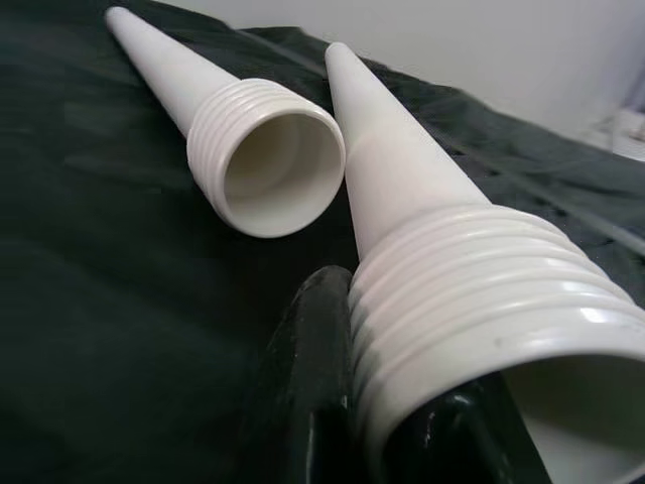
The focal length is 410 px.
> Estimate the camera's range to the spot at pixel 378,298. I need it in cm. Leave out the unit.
7.0
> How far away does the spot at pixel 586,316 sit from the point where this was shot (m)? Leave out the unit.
0.065
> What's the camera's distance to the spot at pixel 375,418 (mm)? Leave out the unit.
61
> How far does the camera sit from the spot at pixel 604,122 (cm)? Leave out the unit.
92.0
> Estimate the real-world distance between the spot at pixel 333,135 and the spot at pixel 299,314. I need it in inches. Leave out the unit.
3.7
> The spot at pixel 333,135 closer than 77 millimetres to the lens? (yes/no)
No.
